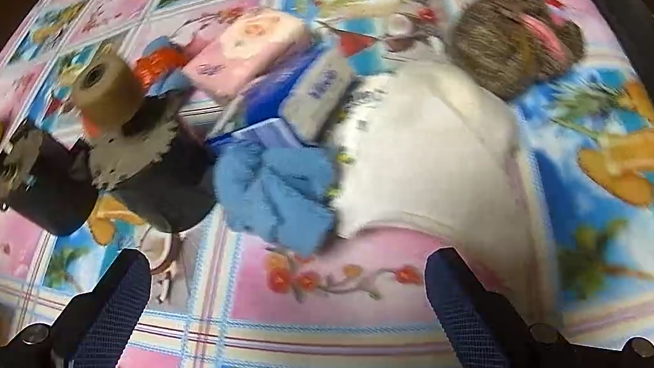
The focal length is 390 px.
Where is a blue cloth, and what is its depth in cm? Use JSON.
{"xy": [271, 191], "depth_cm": 18.0}
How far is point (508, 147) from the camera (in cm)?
15.9
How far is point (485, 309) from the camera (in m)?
0.077
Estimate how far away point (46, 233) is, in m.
0.268
